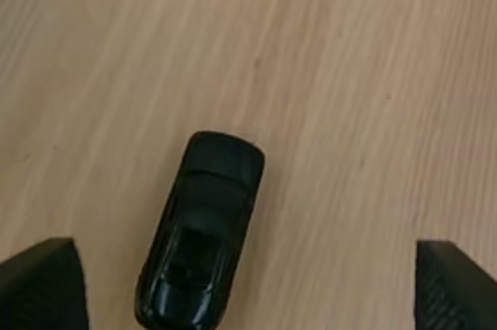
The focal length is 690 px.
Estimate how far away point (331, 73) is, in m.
0.268
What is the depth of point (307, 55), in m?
0.269
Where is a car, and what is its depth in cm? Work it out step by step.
Pixel: (203, 229)
Edges: (158, 224), (241, 247)
Size in pixels = √((241 - 158)² + (247 - 224)²) = 86 px
Real size ≈ 2.7 cm
Depth = focal length × real size / size in pixels = 690 × 2.7 / 86 = 21.7 cm
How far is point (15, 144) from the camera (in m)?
0.229
